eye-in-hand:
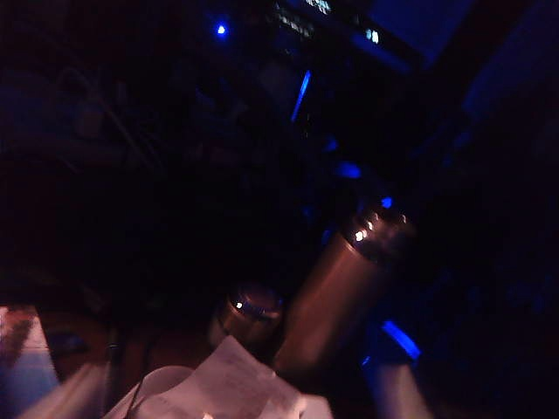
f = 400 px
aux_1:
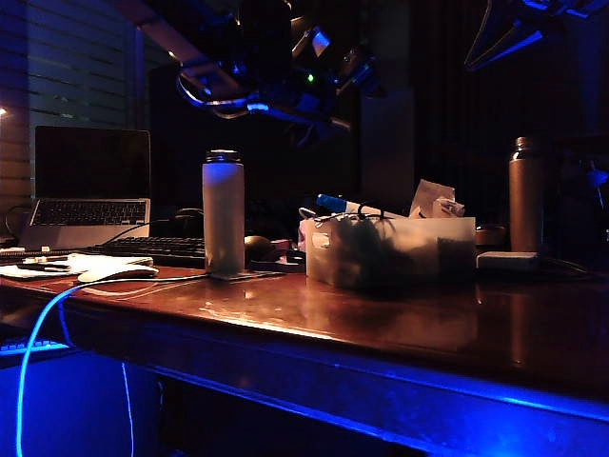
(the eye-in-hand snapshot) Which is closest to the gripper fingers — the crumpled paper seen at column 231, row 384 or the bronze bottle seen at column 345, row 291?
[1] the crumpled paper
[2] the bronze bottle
1
